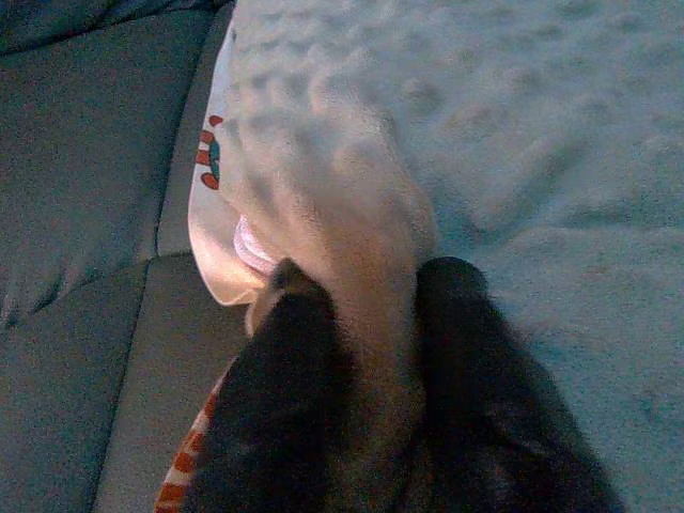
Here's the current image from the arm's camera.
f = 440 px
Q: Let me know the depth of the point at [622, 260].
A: 0.091 meters
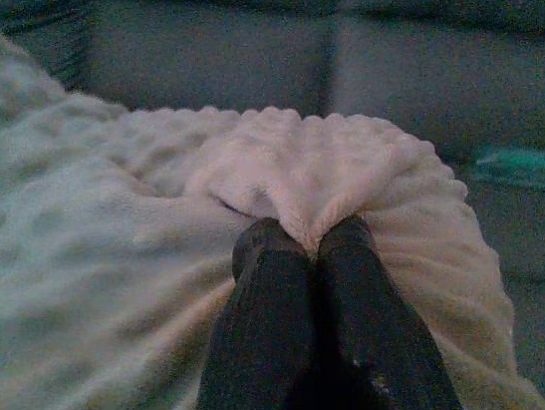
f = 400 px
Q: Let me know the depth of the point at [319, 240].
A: 0.089 meters
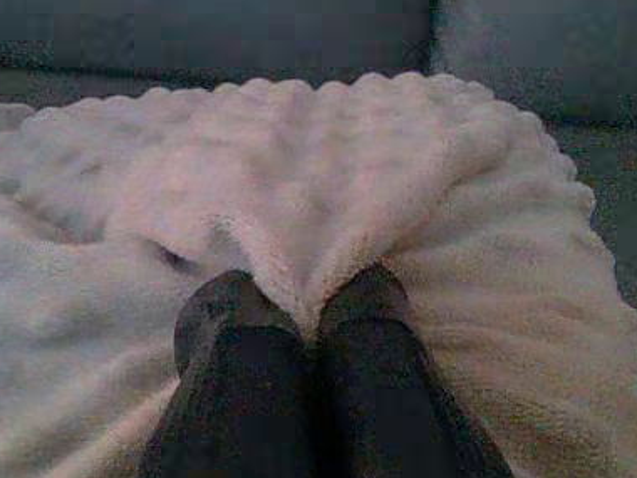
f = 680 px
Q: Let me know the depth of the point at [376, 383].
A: 0.069 meters
